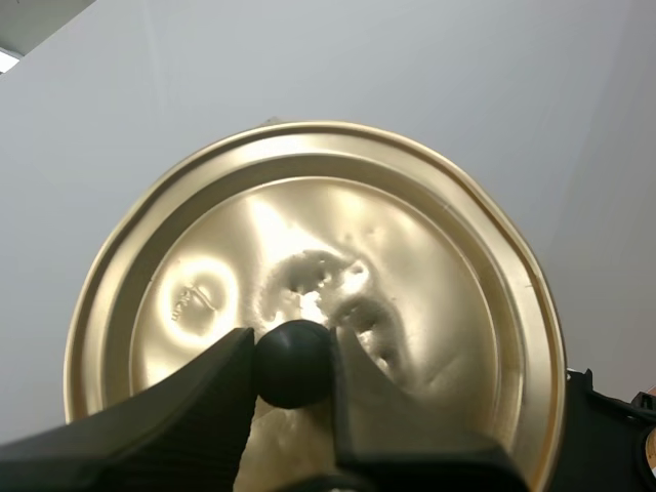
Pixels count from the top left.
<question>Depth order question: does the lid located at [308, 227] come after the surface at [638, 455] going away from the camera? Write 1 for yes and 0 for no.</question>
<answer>0</answer>
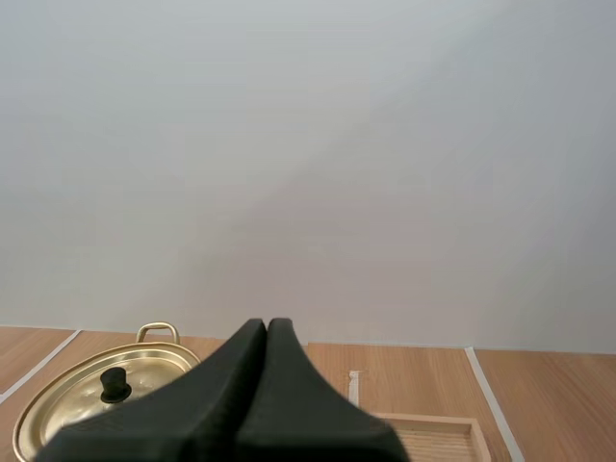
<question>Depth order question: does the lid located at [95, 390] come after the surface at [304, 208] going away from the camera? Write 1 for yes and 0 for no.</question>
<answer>0</answer>
